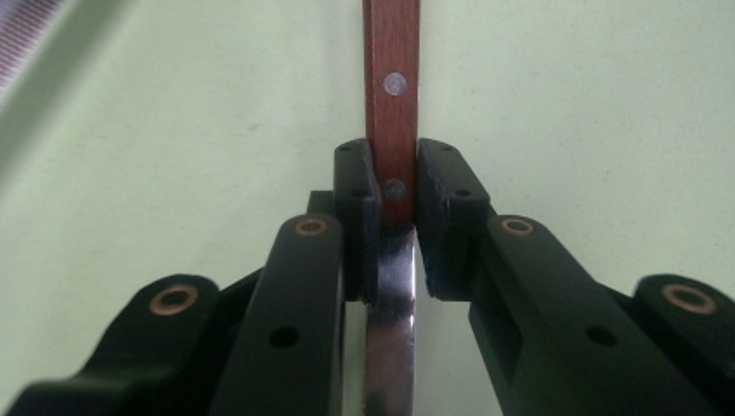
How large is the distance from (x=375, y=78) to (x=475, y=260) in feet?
0.168

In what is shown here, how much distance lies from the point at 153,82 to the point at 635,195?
6.80 inches

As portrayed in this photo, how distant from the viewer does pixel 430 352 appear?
12.6 centimetres

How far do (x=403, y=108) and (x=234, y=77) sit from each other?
0.209 ft

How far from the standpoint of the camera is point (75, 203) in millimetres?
120

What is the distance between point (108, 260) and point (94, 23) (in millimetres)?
77

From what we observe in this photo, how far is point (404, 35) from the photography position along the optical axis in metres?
0.094

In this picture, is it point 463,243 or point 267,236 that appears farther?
point 267,236

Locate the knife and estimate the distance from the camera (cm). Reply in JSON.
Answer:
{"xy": [394, 172], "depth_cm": 10.1}

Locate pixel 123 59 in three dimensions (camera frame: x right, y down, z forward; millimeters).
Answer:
(-81, -50, 125)

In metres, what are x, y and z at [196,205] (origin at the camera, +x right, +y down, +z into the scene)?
(-0.056, -0.001, 0.123)

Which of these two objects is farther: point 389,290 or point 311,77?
point 311,77

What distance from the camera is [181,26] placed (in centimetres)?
12.6

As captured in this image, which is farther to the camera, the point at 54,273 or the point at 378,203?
the point at 54,273

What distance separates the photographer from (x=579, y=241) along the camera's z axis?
0.132 meters

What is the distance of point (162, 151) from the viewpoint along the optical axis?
12.3 centimetres

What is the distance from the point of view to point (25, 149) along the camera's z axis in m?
0.118

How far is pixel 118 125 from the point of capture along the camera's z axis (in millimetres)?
123
